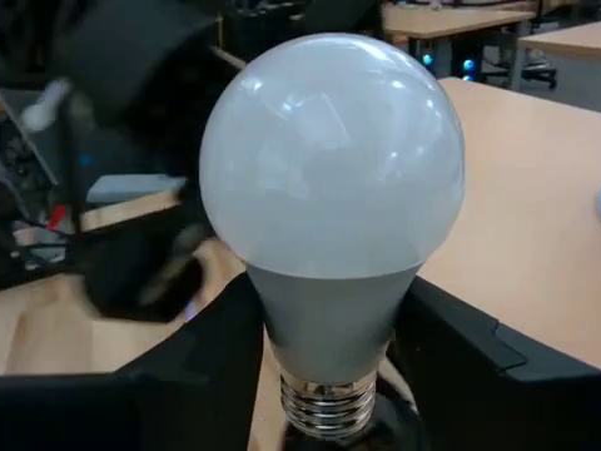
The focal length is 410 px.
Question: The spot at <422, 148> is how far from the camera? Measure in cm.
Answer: about 8.0 centimeters

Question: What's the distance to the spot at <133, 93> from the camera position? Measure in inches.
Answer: about 5.8 inches

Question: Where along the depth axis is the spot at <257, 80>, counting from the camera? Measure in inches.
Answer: about 3.3 inches

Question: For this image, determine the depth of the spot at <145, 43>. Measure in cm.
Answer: about 14.7 centimeters

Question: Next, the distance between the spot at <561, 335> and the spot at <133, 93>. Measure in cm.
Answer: about 44.4 centimeters

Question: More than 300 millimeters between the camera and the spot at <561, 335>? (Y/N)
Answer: Y

